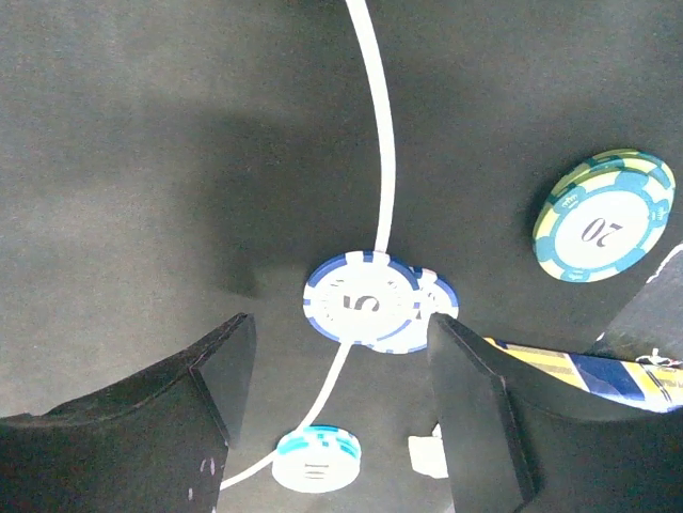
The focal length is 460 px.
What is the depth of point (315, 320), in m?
0.161
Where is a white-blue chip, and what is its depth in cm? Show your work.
Location: (360, 299)
Endpoints: (303, 298), (418, 298)
Span in the image = 418 − 303 = 115 px
Physical span ≈ 3.9 cm
Depth = focal length × physical span ÷ span in the image = 460 × 3.9 ÷ 115 = 15.6 cm
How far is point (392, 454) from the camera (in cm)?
22.8
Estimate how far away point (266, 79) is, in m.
0.118
